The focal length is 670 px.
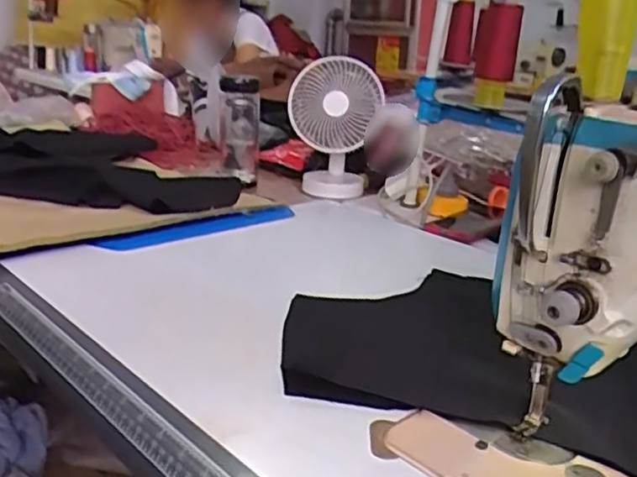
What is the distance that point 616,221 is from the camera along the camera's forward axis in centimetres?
33.6

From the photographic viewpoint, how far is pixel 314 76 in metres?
1.033

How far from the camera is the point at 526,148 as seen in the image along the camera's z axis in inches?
13.64

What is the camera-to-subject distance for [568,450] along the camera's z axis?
434 millimetres

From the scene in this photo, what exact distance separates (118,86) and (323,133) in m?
0.626

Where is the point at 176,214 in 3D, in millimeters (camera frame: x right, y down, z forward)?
(-184, -31, 867)

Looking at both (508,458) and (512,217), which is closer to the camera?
(512,217)

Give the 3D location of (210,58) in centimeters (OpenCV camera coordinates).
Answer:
(-32.3, -54.0, 199.4)

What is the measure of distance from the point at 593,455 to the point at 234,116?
36.20 inches

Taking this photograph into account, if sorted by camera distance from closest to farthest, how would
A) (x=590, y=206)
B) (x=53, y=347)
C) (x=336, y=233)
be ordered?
1. (x=590, y=206)
2. (x=53, y=347)
3. (x=336, y=233)

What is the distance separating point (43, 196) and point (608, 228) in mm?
778

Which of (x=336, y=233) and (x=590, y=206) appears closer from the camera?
(x=590, y=206)

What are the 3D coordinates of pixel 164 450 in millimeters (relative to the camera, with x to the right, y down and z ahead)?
(-100, 138, 433)

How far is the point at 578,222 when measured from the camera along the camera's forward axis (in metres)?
0.366

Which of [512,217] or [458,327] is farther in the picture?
[458,327]

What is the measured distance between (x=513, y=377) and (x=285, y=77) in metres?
1.723

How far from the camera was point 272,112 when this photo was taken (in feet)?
4.664

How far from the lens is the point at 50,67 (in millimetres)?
2538

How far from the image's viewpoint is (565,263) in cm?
36.0

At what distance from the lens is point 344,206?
100.3 centimetres

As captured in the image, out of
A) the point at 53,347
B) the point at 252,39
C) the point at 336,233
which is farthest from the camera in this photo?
the point at 252,39

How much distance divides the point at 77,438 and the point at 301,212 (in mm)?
886
